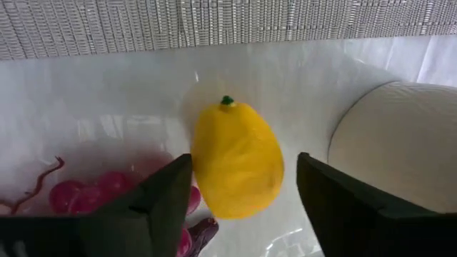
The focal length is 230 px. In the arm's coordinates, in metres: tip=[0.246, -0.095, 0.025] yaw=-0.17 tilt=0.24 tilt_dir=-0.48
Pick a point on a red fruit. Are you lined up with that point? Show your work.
Red fruit: pixel (64, 191)
Where the gripper would land: (249, 165)
Offset right in the image ≈ -0.092 m
Offset up in the image ≈ -0.020 m
Image right, in the arm's axes = (cos(yaw), sin(yaw)) = (cos(-0.17), sin(-0.17)) = (0.986, -0.169)
Image up, in the arm's axes = (-sin(yaw), cos(yaw)) = (0.169, 0.986)
Move = offset right × image right + offset up × image up = -0.092 × (0.986, -0.169) + (-0.020) × (0.169, 0.986) = (-0.094, -0.004) m
Goal = tip + move = (0.246, -0.095) + (-0.094, -0.004) = (0.152, -0.099) m
Length of the move = √((-0.094)² + (-0.004)²) = 0.094 m
Lined up (within 0.02 m)? 0.094 ≥ 0.02, so no
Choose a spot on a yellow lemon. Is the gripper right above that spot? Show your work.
Yellow lemon: pixel (237, 156)
Where the gripper would land: (249, 165)
Offset right in the image ≈ -0.006 m
Offset up in the image ≈ 0.008 m
Image right, in the arm's axes = (cos(yaw), sin(yaw)) = (cos(-0.17), sin(-0.17)) = (0.986, -0.169)
Image up, in the arm's axes = (-sin(yaw), cos(yaw)) = (0.169, 0.986)
Move = offset right × image right + offset up × image up = -0.006 × (0.986, -0.169) + 0.008 × (0.169, 0.986) = (-0.005, 0.009) m
Goal = tip + move = (0.246, -0.095) + (-0.005, 0.009) = (0.241, -0.086) m
Length of the move = √((-0.005)² + 0.009²) = 0.010 m
Lined up (within 0.02 m)? 0.010 < 0.02, so yes
